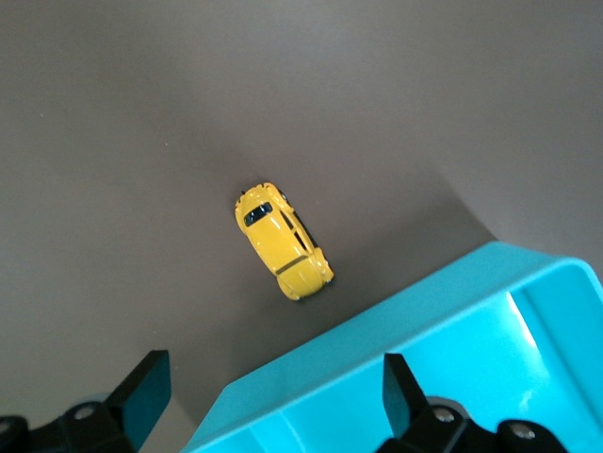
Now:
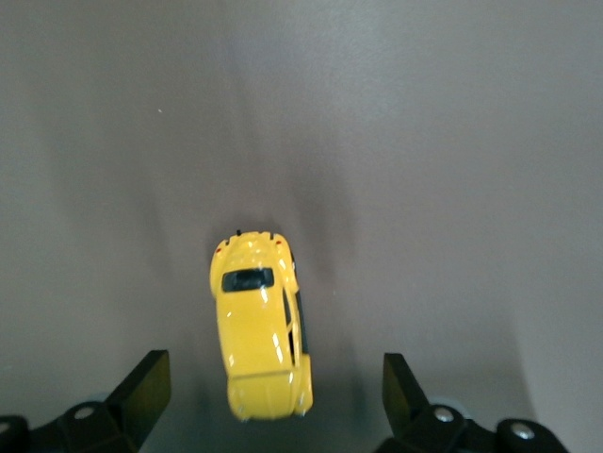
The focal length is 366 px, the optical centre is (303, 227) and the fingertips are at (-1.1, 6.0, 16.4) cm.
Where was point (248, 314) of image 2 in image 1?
[269, 234]
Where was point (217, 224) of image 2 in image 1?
[229, 193]
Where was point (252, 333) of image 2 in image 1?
[275, 243]
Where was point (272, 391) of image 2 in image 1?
[303, 272]
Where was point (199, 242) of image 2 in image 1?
[224, 208]
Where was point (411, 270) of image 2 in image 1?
[358, 168]
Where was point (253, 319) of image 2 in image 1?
[271, 235]
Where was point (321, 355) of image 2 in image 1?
[327, 244]
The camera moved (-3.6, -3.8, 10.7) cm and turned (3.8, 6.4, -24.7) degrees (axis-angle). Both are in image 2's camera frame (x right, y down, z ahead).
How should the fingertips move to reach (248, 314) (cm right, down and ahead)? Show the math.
In image 1: (269, 234)
Lens distortion: small
Without the rotation = (269, 234) rotated by (-3.8, -6.4, 24.7) degrees = (223, 234)
Shift in y = 234 - 314 = -80 px
Pixels from centre = 234 - 227 = 7 px
Depth = (focal length * move down - pixels from centre * move ahead) / shift = (366 * (-3.8) - 7 * 10.7) / (-80) = (-1390.8 - 74.9) / (-80) = -1465.7 / (-80) = 18.3 cm
Right of the camera = (x - centre x) * depth / focal length = (248 - 303) * 18.3 / 366 = -2.8 cm
Down from the camera = (y - centre y) * depth / focal length = (314 - 227) * 18.3 / 366 = 4.4 cm
From the fingertips = (right, down, depth) - fingertips = (-2.8, 4.4, 18.3) - (-1.1, 6.0, 16.4) = (-1.7, -1.6, 1.9) cm
Between the fingers? no
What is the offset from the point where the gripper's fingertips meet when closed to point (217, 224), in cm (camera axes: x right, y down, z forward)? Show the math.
In image 1: (229, 193)
Lens distortion: small
Without the rotation = (229, 193) rotated by (-3.8, -6.4, 24.7) degrees = (204, 179)
Shift in y = 179 - 224 = -45 px
Pixels from centre = 179 - 227 = -48 px
Depth = (focal length * move down - pixels from centre * move ahead) / shift = (366 * (-3.8) - (-48) * 10.7) / (-45) = (-1390.8 - (-513.6)) / (-45) = -877.2 / (-45) = 19.5 cm
Right of the camera = (x - centre x) * depth / focal length = (217 - 303) * 19.5 / 366 = -4.6 cm
Down from the camera = (y - centre y) * depth / focal length = (224 - 227) * 19.5 / 366 = -0.2 cm
From the fingertips = (right, down, depth) - fingertips = (-4.6, -0.2, 19.5) - (-1.1, 6.0, 16.4) = (-3.5, -6.2, 3.1) cm
Between the fingers? no
